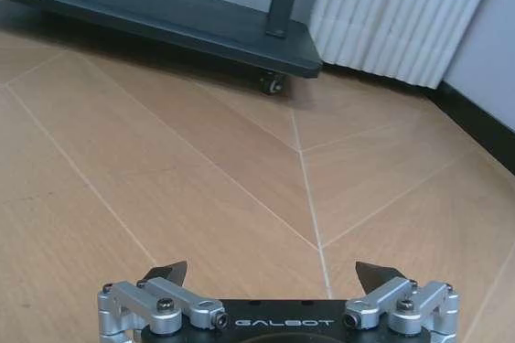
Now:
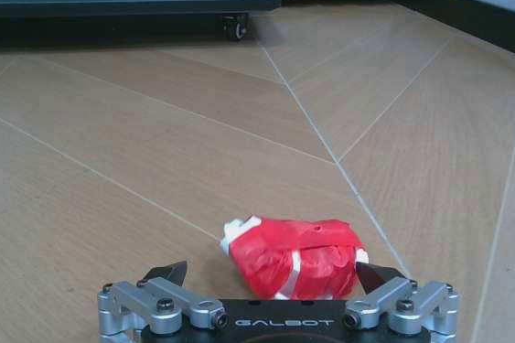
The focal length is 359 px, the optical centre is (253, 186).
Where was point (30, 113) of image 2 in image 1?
[55, 111]
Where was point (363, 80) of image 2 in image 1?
[373, 170]
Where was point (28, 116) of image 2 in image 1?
[53, 113]
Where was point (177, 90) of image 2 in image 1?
[197, 128]
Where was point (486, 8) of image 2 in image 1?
[508, 133]
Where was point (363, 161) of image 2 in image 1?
[345, 254]
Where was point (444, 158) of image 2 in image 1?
[422, 274]
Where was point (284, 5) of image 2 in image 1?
[324, 71]
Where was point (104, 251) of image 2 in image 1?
[72, 275]
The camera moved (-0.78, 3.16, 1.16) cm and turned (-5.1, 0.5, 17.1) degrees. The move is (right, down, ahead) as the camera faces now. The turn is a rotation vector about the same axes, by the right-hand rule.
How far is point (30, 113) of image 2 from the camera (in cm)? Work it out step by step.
In image 1: (55, 111)
Lens distortion: small
Without the rotation = (55, 111) rotated by (5.1, -0.5, -17.1) degrees = (29, 141)
Parallax in y = 141 - 113 = 28 px
Pixels from centre = 141 - 186 = -45 px
Depth = (focal length * move down - pixels from centre * move ahead) / parallax = (359 * 3.16 - (-45) * 1.16) / 28 = (1134.44 - (-52.2)) / 28 = 1186.64 / 28 = 42.4 cm
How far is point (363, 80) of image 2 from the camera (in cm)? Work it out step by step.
In image 1: (373, 170)
Lens distortion: small
Without the rotation = (373, 170) rotated by (5.1, -0.5, -17.1) degrees = (356, 104)
Parallax in y = 104 - 80 = 24 px
Pixels from centre = 104 - 186 = -82 px
Depth = (focal length * move down - pixels from centre * move ahead) / parallax = (359 * 3.16 - (-82) * 1.16) / 24 = (1134.44 - (-95.12)) / 24 = 1229.56 / 24 = 51.2 cm
